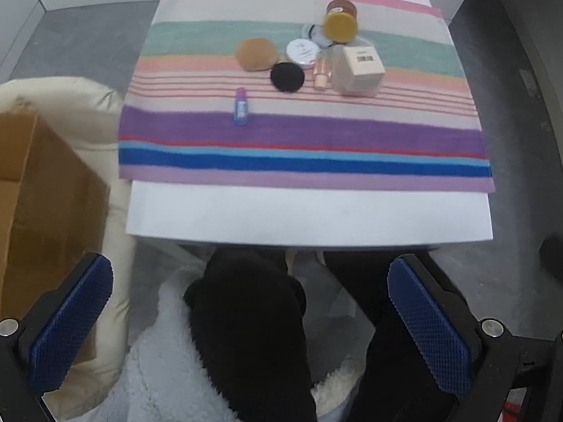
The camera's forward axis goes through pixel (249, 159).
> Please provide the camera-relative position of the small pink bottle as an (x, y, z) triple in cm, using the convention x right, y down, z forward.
11.0, -13.7, 48.1
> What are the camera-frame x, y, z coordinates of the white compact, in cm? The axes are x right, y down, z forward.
8.4, -17.8, 49.9
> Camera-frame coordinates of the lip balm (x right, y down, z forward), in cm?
-1.1, -8.0, 45.9
